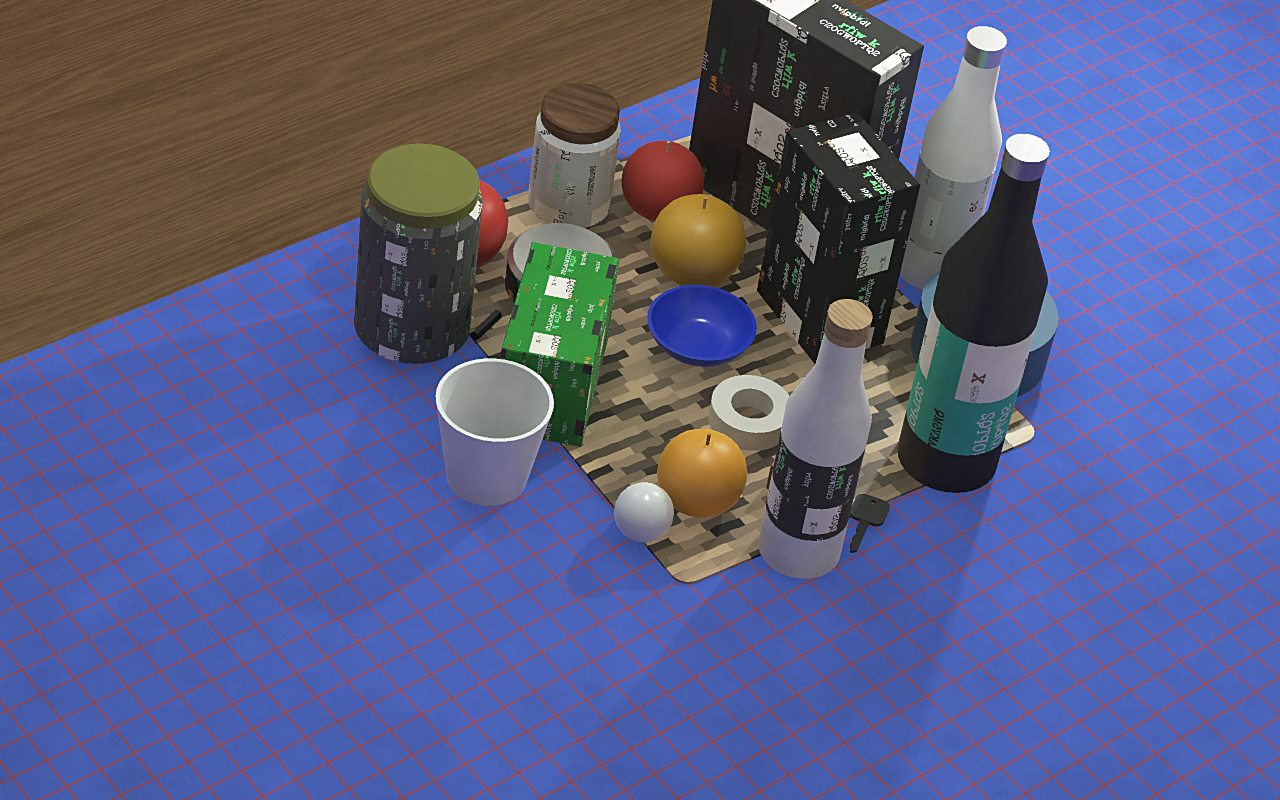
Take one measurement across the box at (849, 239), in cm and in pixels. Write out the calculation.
Physical span: about 11.0 cm
Edges: (769, 225), (904, 250)
Apparent span = sqrt((904 - 769)^2 + (250 - 225)^2) = 137 px
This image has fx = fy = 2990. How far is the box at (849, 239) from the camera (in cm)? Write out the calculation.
Distance from the camera = focal length * physical span / apparent span = 2990 * 11.0 / 137 = 240.1 cm
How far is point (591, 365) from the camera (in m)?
2.151
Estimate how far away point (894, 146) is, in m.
2.329
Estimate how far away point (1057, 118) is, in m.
2.559
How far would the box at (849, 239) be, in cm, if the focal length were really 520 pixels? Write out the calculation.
Distance from the camera = focal length * physical span / apparent span = 520 * 11.0 / 137 = 41.8 cm
